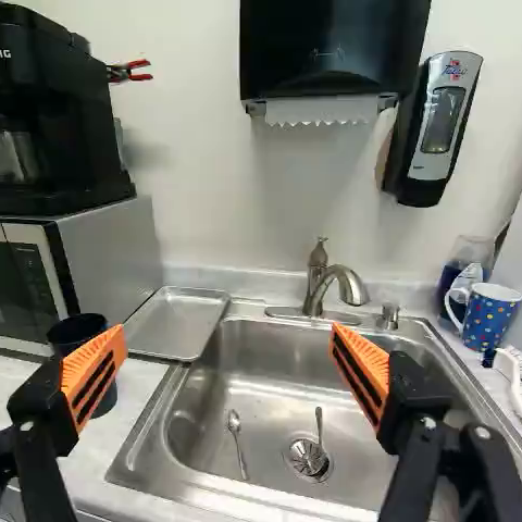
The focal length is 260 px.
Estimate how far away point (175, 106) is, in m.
0.709
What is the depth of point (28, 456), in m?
0.093
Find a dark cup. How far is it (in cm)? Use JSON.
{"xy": [69, 334], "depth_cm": 45.5}
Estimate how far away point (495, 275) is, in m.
0.675
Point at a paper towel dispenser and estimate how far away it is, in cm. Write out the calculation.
Position in the image: (313, 48)
Edge pixels: (240, 57), (419, 57)
Span in pixels = 419 - 240 = 179 px
True span ≈ 29.7 cm
Depth = focal length × true span / span in pixels = 260 × 29.7 / 179 = 43.1 cm
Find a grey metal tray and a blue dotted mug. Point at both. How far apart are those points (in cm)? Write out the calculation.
Grey metal tray: pixel (173, 326), depth ≈ 71.4 cm
Blue dotted mug: pixel (494, 303), depth ≈ 55.4 cm
Gap across the image ≈ 73.0 cm
Depth gap = 71.4 - 55.4 = 16.0 cm
Straight-line distance = √(gap across the image² + depth gap²) = √(73.0² + 16.0²) = 74.7 cm
